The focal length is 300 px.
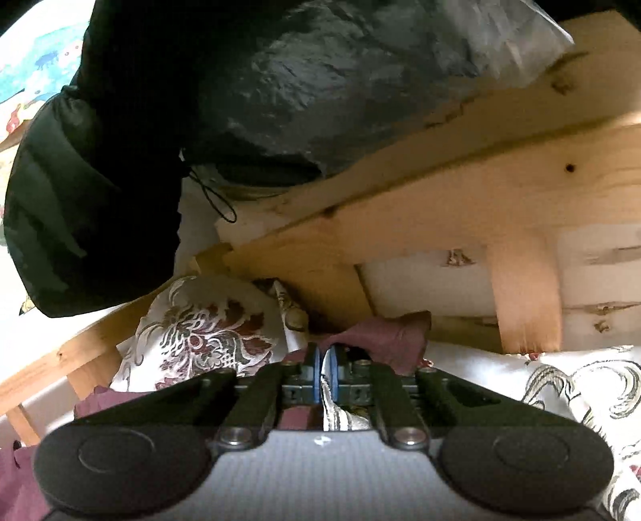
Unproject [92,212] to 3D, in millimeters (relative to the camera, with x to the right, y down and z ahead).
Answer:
(-175, -51, 169)

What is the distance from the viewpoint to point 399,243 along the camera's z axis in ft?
0.720

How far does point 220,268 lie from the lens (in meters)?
0.408

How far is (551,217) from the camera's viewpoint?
0.430ft

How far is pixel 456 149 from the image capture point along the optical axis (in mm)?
153

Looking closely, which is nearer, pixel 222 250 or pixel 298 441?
pixel 298 441

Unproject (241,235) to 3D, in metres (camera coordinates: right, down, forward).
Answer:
(-0.117, -0.064, 0.407)

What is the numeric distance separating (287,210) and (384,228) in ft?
0.397

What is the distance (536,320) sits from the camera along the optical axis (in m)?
0.157

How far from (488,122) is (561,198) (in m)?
0.059

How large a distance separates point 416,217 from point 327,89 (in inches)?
4.26

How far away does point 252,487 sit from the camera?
0.134 feet

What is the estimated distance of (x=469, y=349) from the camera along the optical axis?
0.191 m

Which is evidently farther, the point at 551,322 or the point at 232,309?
the point at 232,309

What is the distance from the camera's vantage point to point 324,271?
0.304 m

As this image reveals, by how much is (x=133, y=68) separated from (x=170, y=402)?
0.718ft

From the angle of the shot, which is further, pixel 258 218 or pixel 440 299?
pixel 258 218

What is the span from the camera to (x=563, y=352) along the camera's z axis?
138mm

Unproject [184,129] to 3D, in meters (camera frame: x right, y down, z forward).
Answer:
(-0.111, -0.120, 0.195)

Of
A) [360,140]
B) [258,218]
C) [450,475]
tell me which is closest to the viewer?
[450,475]

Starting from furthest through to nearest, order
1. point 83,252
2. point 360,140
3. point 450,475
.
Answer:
point 83,252 > point 360,140 > point 450,475

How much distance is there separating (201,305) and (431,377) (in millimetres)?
290

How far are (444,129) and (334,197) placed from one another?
0.385 feet
